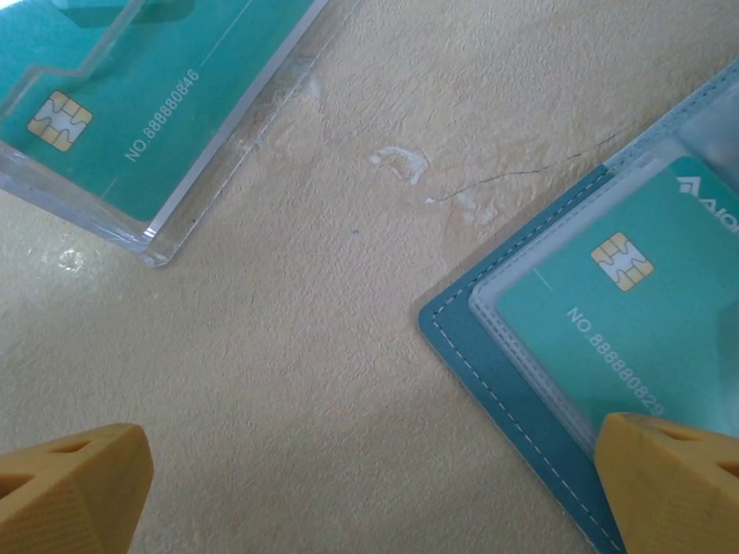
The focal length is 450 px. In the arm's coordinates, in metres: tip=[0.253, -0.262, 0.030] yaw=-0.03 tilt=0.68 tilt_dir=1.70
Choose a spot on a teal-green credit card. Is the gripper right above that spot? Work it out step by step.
Teal-green credit card: at (627, 314)
Spot straight below the gripper: (376, 429)
Gap right in the picture ~ 0.055 m
Gap up in the picture ~ 0.027 m
Picture right, in the arm's axes = (cos(yaw), sin(yaw)) = (cos(-0.03), sin(-0.03)) = (1.000, -0.030)
Picture up, in the arm's axes = (-sin(yaw), cos(yaw)) = (0.030, 1.000)
Move = gap right * picture right + gap up * picture up = 0.055 * (1.000, -0.030) + 0.027 * (0.030, 1.000) = (0.056, 0.025) m
Goal = tip + move = (0.253, -0.262) + (0.056, 0.025) = (0.309, -0.237) m
Distance to move = sqrt(0.056**2 + 0.025**2) = 0.061 m
Lined up (within 0.02 m)? 0.061 >= 0.02, so no
